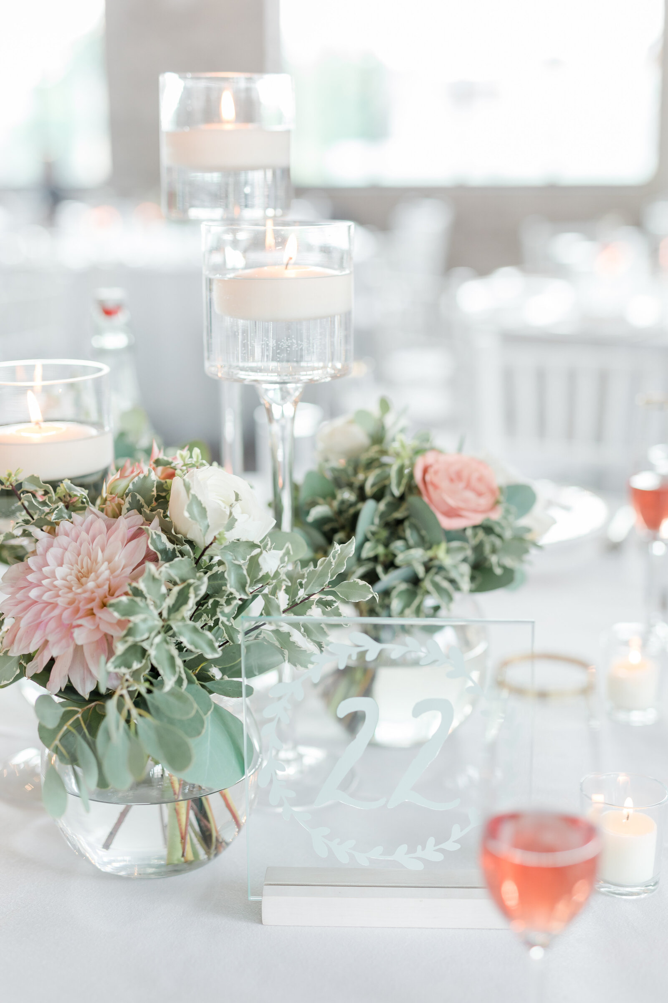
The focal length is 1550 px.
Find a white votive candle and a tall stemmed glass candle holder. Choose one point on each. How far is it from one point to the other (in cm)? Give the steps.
White votive candle: at (284, 293), depth ≈ 81.4 cm
Tall stemmed glass candle holder: at (277, 320), depth ≈ 81.8 cm
Offset across the image ≈ 1.4 cm
Depth offset = 81.8 - 81.4 = 0.4 cm
Straight-line distance = √(offset across the image² + depth offset²) = √(1.4² + 0.4²) = 1.5 cm
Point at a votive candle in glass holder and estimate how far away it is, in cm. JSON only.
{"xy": [225, 144], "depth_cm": 96.2}
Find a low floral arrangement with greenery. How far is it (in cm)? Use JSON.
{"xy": [413, 515], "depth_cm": 91.1}
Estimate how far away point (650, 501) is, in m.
1.031
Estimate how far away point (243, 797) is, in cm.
78.8
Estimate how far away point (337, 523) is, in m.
0.946
